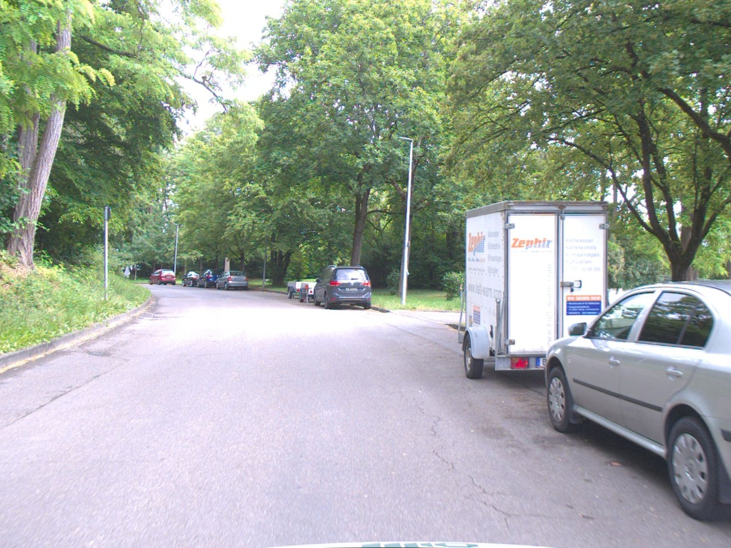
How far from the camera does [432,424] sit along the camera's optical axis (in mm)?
7485

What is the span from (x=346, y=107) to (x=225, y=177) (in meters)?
28.9

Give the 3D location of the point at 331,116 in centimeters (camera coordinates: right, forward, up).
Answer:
(-149, 3184, 647)

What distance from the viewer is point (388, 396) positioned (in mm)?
8888

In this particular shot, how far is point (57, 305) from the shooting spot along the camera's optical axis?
53.2ft

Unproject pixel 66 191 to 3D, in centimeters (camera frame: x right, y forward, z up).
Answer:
(-995, 2476, 263)

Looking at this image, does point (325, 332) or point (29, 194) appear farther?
point (29, 194)

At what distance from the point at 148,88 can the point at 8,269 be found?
24.8 ft

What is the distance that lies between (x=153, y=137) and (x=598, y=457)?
27.0m

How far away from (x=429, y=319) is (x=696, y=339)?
15510mm

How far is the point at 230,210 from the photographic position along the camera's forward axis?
184 feet

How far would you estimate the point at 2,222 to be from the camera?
18.0 meters

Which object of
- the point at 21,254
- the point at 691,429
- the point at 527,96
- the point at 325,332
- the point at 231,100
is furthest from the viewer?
the point at 231,100

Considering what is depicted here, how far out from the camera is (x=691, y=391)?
4.74 metres

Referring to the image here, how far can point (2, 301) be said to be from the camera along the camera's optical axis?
1289cm

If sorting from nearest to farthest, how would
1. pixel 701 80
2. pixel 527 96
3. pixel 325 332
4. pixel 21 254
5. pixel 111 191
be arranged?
pixel 701 80 → pixel 527 96 → pixel 325 332 → pixel 21 254 → pixel 111 191

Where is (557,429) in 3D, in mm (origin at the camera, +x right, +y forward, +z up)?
(1876, 7180, -1450)

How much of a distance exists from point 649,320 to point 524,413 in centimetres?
272

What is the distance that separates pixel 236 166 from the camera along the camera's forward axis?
57.4 m

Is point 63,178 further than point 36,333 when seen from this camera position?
Yes

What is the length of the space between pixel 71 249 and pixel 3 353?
2408 centimetres

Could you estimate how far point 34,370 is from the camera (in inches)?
419

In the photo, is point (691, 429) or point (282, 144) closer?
point (691, 429)
